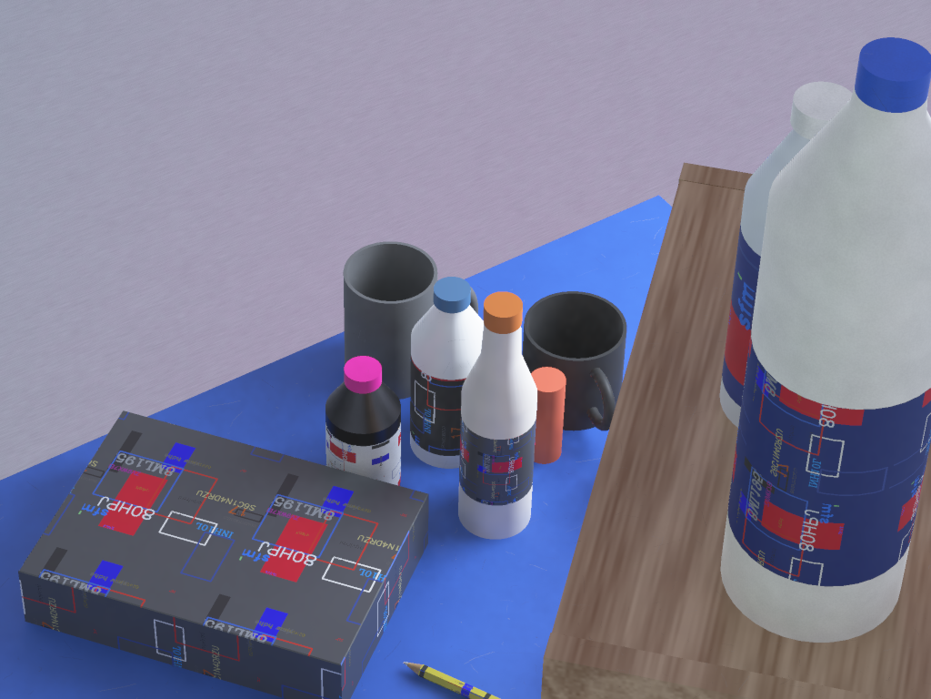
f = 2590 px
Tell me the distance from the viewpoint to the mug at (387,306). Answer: That's 216 centimeters.
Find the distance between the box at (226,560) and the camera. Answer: 201 centimeters or so.
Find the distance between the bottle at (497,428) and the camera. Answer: Depth: 203 centimeters.
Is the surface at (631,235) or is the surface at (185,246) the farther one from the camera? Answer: The surface at (185,246) is the farther one.
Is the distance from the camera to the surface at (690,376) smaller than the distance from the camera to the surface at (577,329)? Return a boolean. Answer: true
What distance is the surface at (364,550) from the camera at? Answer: The surface at (364,550) sits about 202 centimeters away.
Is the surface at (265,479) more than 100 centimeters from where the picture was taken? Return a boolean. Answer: true
